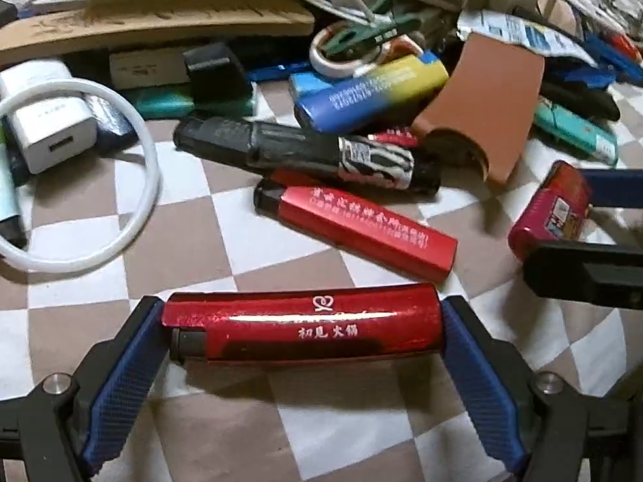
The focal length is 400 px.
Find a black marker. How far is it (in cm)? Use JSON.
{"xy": [303, 153], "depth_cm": 14.9}
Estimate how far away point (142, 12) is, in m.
0.175
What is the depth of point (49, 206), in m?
0.145
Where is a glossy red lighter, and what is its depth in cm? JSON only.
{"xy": [310, 339], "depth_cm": 10.4}
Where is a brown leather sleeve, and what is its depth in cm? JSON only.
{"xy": [486, 114], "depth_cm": 15.9}
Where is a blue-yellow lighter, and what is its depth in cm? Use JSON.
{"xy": [369, 91], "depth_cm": 16.9}
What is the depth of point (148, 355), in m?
0.094
